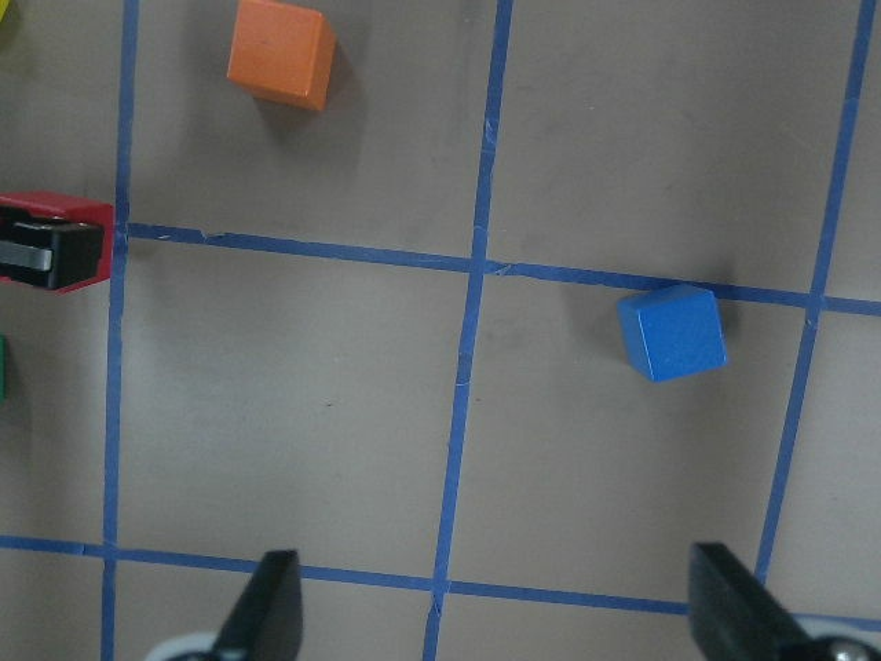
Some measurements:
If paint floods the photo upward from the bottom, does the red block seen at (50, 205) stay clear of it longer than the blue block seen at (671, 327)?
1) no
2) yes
2) yes
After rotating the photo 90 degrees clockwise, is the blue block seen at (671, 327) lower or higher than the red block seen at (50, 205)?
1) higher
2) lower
2) lower
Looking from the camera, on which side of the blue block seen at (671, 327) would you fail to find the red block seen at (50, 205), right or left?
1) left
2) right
2) right
